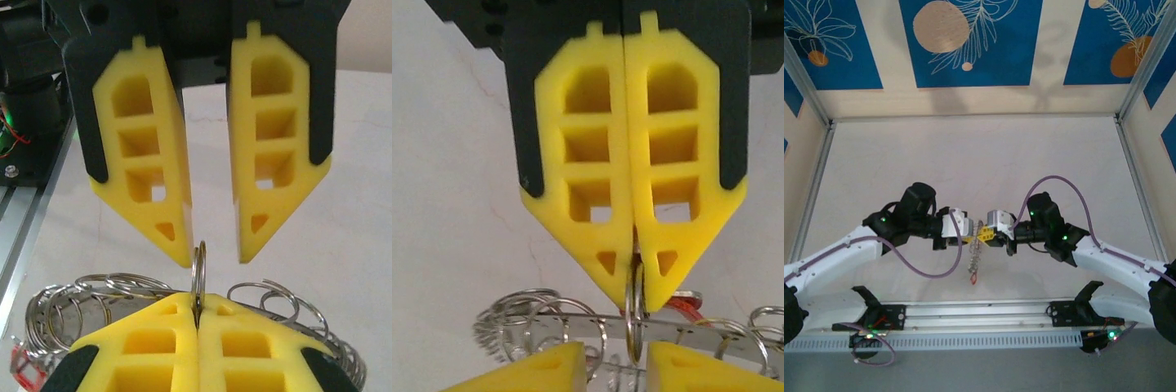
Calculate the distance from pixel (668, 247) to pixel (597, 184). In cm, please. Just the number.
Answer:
2.2
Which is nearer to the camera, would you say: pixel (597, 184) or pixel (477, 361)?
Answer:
pixel (597, 184)
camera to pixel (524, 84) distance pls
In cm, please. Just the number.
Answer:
9.0
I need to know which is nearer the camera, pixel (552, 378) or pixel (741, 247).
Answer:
pixel (552, 378)
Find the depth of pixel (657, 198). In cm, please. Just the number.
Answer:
9.7
